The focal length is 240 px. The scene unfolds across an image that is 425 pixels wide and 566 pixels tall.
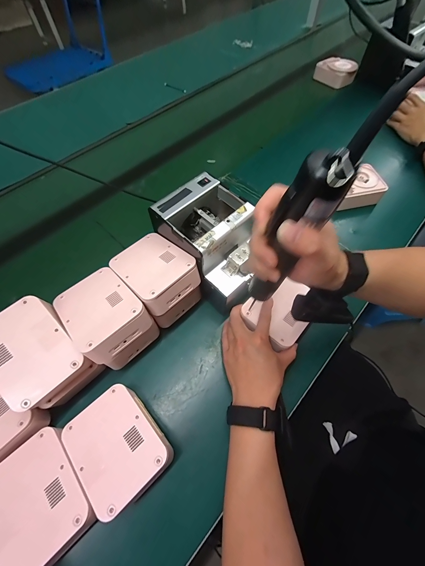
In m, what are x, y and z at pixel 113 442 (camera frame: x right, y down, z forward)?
(-0.129, 0.209, 0.317)

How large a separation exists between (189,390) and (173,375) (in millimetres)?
36

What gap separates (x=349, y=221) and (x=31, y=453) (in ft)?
2.307

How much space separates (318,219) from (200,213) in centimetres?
24.1

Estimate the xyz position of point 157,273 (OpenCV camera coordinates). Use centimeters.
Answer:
(-8.2, -1.4, 36.4)

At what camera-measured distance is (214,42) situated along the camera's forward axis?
1076 mm

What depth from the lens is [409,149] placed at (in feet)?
2.202

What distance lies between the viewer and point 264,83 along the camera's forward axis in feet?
3.233

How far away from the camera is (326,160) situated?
16.4 cm

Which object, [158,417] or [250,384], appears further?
[158,417]

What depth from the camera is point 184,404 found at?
386 millimetres

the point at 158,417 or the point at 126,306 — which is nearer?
the point at 126,306

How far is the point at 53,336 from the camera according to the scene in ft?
1.084

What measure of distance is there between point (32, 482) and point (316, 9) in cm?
192.7

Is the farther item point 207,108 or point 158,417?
point 207,108

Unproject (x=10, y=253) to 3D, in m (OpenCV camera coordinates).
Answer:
(-0.490, -0.071, 0.590)

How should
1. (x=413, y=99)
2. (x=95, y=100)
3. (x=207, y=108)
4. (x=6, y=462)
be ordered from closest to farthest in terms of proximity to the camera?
(x=6, y=462) → (x=413, y=99) → (x=95, y=100) → (x=207, y=108)

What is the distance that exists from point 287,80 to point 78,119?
74.3cm

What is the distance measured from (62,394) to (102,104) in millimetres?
861

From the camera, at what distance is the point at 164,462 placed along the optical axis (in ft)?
0.987

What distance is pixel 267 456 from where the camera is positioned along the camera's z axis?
293mm

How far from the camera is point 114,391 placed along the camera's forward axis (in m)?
0.352

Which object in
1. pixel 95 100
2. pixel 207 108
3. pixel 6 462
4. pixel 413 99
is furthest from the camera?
pixel 207 108
